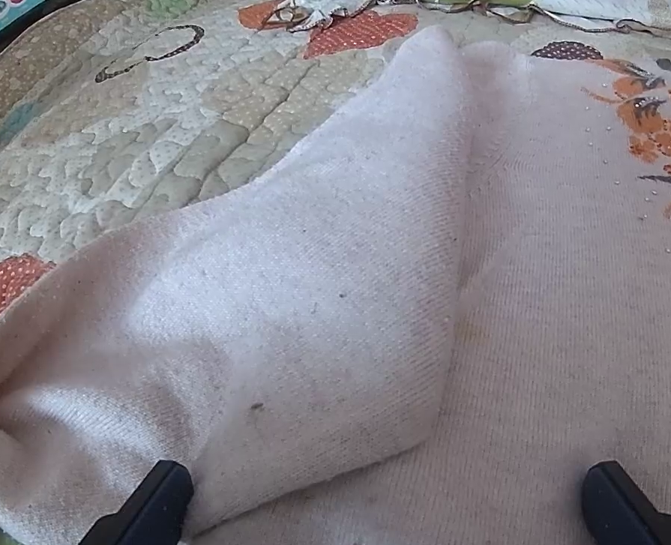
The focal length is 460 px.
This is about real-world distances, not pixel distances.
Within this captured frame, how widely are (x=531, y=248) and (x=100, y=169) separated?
0.768 ft

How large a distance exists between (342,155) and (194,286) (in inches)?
2.60

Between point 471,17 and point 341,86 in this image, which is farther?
point 471,17

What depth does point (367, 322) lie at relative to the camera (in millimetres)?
117

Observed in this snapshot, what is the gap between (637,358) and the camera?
10.9 cm

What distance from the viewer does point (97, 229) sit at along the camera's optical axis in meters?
0.199

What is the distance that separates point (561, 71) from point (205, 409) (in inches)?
9.99

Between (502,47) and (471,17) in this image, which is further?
(471,17)

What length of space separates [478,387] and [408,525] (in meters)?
0.041

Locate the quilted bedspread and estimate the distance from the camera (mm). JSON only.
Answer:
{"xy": [110, 130], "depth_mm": 277}

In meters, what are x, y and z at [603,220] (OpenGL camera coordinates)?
(0.097, 0.022, -0.148)

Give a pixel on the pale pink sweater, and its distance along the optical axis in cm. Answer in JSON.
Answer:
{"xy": [546, 355], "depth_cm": 11.6}

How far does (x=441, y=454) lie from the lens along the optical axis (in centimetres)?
10.2

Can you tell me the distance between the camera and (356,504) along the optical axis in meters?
0.097

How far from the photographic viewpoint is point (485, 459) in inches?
3.89

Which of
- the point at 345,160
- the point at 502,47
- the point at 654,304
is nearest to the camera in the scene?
the point at 654,304

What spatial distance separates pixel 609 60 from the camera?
23.7cm

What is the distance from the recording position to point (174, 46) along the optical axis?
370 millimetres

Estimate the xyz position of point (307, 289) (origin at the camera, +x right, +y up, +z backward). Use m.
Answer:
(-0.008, -0.005, -0.126)
